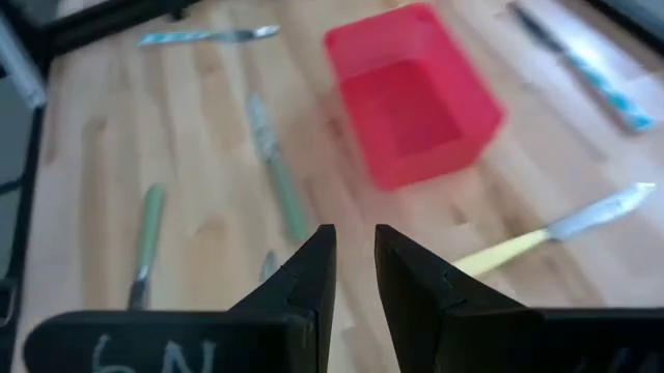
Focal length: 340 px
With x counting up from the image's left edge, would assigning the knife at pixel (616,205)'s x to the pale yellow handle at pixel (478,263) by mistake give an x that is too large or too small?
Too large
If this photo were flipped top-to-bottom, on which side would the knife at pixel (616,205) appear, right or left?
Right
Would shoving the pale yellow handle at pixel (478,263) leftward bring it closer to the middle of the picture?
Yes
